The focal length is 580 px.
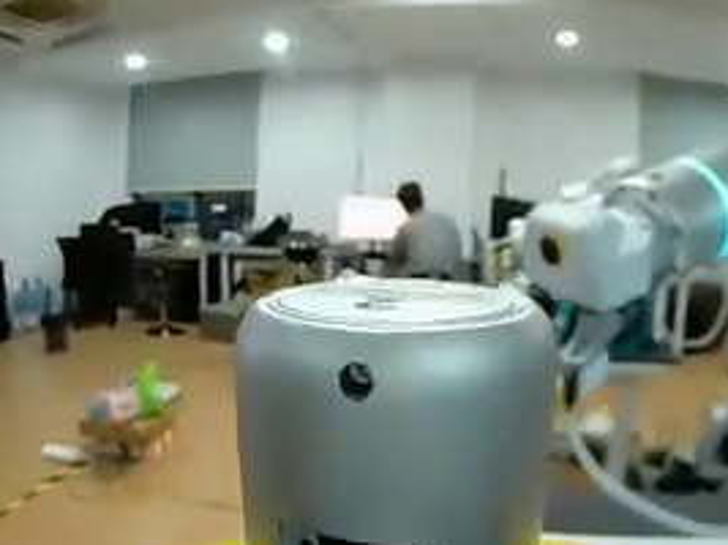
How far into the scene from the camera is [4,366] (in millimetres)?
3614

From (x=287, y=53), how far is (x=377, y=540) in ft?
16.877

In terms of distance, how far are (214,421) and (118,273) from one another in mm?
2806

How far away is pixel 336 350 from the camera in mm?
71

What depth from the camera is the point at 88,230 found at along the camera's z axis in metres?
5.094

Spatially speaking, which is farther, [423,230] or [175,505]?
[423,230]

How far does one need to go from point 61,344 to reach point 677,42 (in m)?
5.395

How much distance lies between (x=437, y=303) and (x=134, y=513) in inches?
87.63

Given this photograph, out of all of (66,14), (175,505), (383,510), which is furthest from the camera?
(66,14)

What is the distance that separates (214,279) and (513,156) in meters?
2.867

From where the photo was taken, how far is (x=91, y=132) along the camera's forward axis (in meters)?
5.283

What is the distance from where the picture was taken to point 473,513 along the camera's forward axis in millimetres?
70

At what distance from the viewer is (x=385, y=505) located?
69mm

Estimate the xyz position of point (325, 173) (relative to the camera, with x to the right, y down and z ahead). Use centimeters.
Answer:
(-34.2, -88.0, 506.4)

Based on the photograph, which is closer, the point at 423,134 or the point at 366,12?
the point at 366,12

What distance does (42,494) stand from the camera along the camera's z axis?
1.970 m

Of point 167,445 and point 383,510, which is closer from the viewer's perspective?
point 383,510

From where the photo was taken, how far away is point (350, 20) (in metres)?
4.028

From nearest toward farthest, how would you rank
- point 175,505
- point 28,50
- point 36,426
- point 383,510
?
point 383,510, point 175,505, point 36,426, point 28,50

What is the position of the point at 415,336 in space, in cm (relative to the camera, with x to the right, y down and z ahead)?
(0.6, 0.8, 7.0)

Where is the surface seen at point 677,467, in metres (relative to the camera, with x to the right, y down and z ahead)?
(1.254, 0.780, 1.984)

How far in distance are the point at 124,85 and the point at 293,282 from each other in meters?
3.464

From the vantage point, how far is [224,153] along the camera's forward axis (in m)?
5.231
